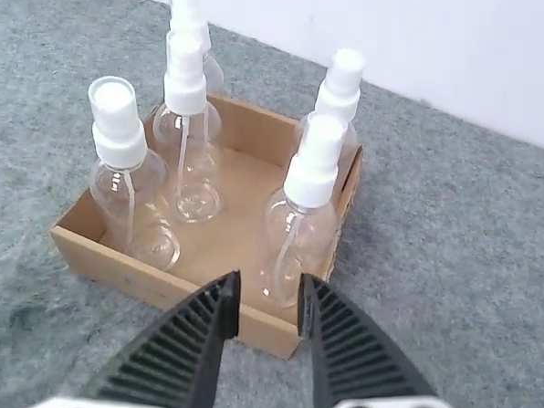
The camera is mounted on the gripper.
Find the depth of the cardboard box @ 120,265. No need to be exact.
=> I'd say 26 centimeters.
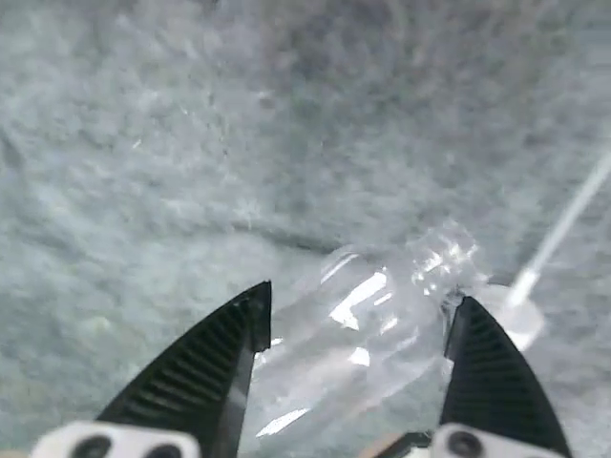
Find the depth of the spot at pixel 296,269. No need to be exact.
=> I'd say 15 centimeters.
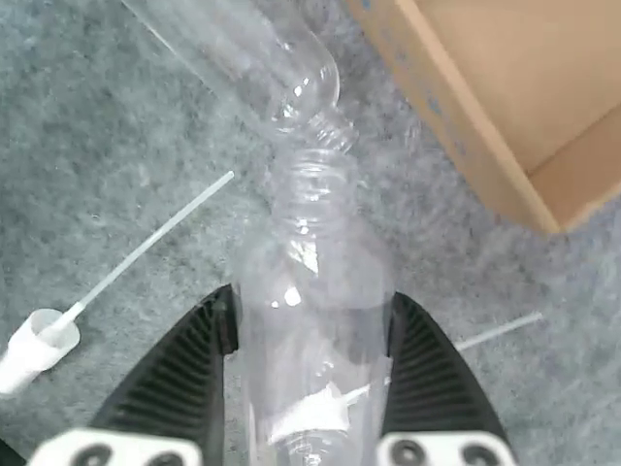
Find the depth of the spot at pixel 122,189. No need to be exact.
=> I'd say 20 centimeters.
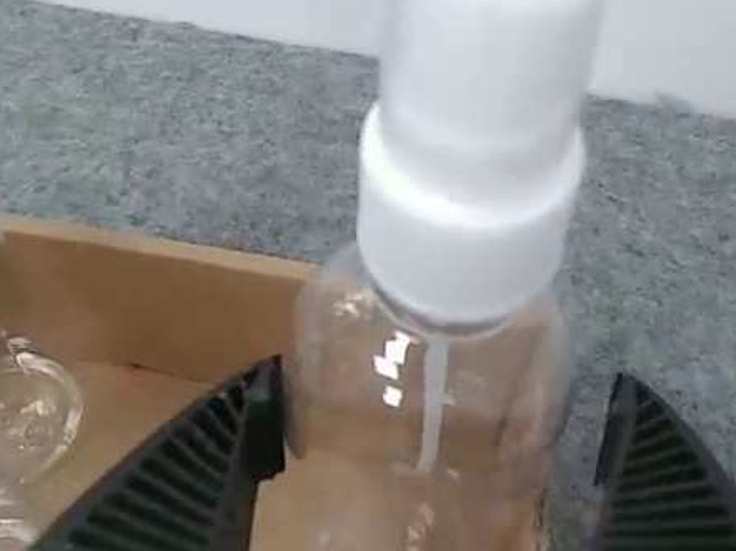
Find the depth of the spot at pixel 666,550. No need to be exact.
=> I'd say 9 centimeters.
